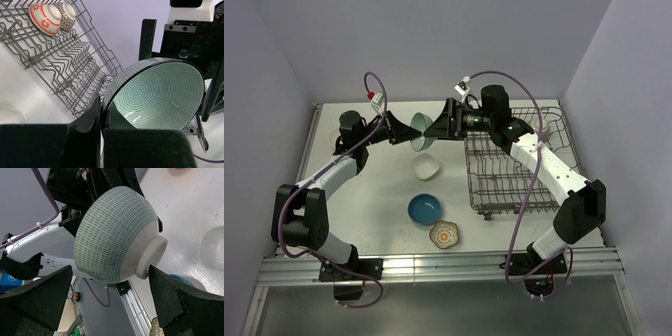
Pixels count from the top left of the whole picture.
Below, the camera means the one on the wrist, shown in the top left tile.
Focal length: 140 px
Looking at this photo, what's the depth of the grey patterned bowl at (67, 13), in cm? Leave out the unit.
53.5
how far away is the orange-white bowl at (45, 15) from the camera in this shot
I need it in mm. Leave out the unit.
433
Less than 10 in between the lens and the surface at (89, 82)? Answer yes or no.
No
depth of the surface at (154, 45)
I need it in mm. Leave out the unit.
729
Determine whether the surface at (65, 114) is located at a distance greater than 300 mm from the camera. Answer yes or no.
Yes
